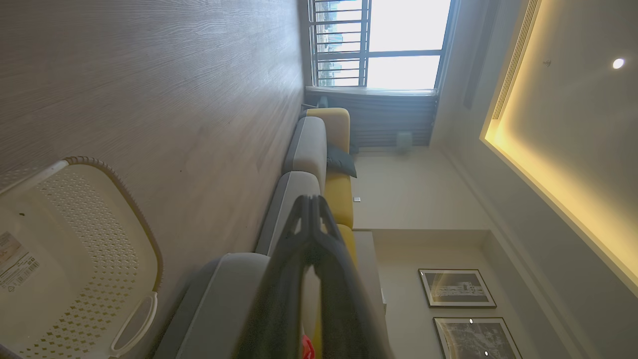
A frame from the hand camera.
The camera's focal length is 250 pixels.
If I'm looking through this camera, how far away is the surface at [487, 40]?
I'd estimate 116.7 inches.
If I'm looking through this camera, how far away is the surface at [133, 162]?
I'd estimate 23.5 inches.
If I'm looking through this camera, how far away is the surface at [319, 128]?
I'd estimate 105.6 inches.
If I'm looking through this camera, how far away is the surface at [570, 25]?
I'd estimate 86.2 inches.
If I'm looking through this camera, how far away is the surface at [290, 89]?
I'd estimate 102.2 inches.
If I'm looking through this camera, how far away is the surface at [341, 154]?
I'd estimate 120.7 inches.
